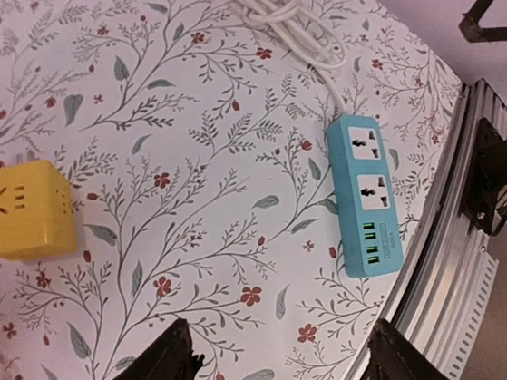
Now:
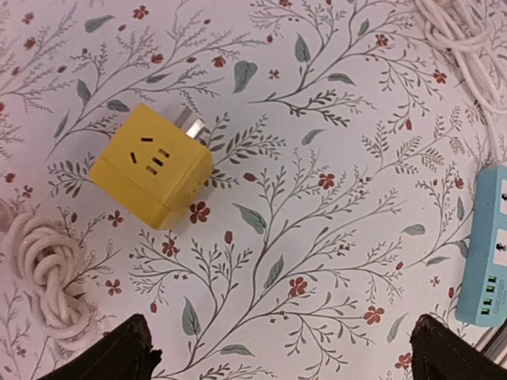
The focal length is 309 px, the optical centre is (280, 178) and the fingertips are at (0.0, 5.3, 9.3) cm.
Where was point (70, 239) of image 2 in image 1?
out of view
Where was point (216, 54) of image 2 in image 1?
[47, 96]
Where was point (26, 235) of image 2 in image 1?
out of view
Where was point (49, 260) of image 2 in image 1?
out of view
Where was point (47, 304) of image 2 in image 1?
out of view
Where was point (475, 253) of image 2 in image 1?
[346, 206]
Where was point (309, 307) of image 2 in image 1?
[181, 304]
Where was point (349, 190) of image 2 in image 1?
[186, 183]
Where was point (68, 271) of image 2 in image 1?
out of view
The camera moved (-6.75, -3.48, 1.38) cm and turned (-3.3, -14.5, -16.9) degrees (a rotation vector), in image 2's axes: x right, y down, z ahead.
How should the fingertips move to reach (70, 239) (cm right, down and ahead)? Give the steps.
Match in image 1: out of view, so can't triangulate
Estimated depth ≈ 19.0 cm
Right of the camera ≈ -15.6 cm
Down from the camera ≈ 4.6 cm
From the fingertips = (right, down, depth) - fingertips = (-15.6, 4.6, 19.0) - (0.0, 5.3, 9.3) = (-15.6, -0.7, 9.7) cm
Between the fingers? no
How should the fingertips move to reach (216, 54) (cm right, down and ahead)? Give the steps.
Match in image 1: (47, 96)
Lens distortion: too large to triangulate
Estimated depth ≈ 25.4 cm
Right of the camera ≈ -5.6 cm
Down from the camera ≈ -10.9 cm
From the fingertips = (right, down, depth) - fingertips = (-5.6, -10.9, 25.4) - (0.0, 5.3, 9.3) = (-5.6, -16.2, 16.1) cm
Between the fingers? no
